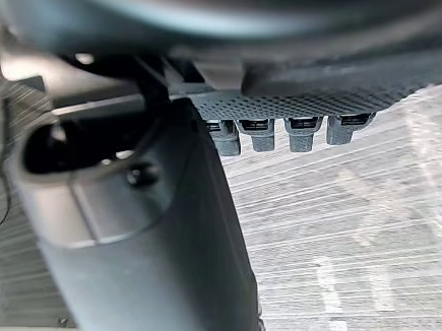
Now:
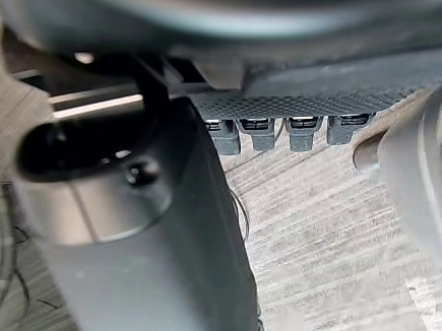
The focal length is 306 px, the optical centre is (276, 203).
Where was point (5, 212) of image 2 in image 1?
[1, 122]
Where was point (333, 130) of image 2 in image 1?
on the gripper
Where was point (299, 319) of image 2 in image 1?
hidden
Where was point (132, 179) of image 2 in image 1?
on the gripper
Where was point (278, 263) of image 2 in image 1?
hidden
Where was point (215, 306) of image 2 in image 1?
on the gripper
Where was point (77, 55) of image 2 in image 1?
on the gripper
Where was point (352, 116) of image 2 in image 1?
on the gripper
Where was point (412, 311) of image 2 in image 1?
[315, 284]
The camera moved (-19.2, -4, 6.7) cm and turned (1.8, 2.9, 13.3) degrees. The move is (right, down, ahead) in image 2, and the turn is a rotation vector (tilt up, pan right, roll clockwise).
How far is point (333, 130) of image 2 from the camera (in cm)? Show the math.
Match in image 1: it moves with the camera, so can't triangulate
Estimated depth ≈ 13.2 cm
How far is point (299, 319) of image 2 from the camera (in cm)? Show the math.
Match in image 1: hidden, so can't triangulate
Estimated depth ≈ 75.6 cm
